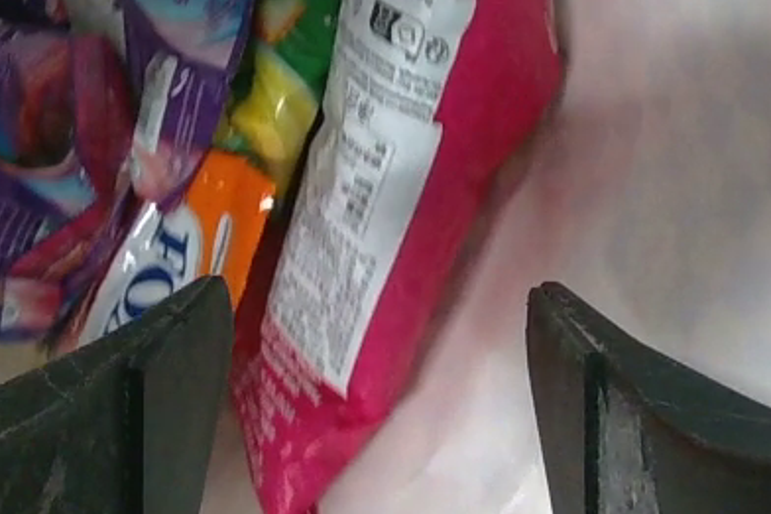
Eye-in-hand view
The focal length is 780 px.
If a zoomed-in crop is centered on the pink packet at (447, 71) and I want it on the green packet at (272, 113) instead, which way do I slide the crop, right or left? left
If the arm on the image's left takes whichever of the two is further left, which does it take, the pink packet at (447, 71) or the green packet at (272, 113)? the green packet
